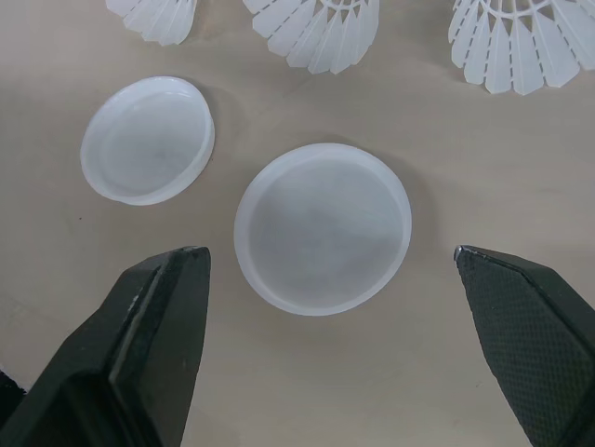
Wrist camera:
the translucent white round plastic lid at (323, 230) - width: 62 mm
the white shuttlecock at (321, 36) depth from viewpoint: 160 mm
distance camera to the translucent white round plastic lid at (323, 230): 127 mm
